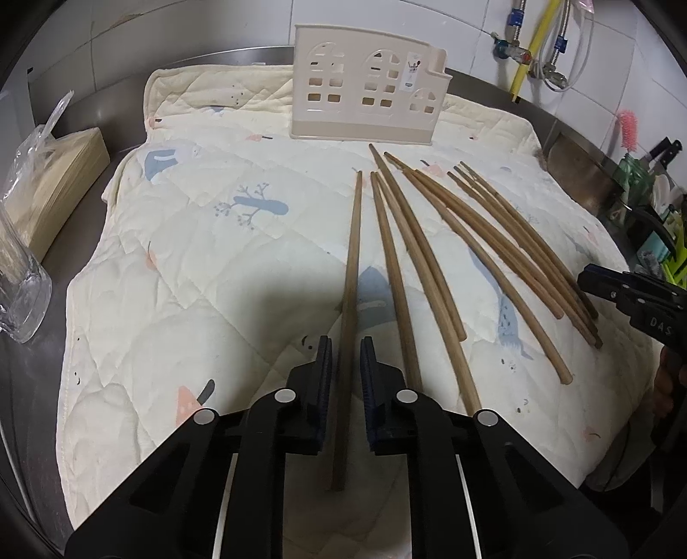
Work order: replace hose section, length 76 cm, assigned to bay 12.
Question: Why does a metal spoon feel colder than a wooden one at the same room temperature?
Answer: Metal conducts heat away from your hand faster than wood does.

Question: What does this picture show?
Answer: A black two-fingered gripper reaches over a quilted, patterned mat with wooden chopsticks spread across it and a beige plastic holder at the back.

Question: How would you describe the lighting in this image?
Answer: The lighting is fairly even and indoor, with a soft shadow on the mat near the gripper.

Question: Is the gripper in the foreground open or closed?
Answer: Slightly open

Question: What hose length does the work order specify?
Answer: 76 cm

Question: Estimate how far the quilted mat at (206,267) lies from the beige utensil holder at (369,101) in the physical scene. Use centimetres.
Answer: 24.8

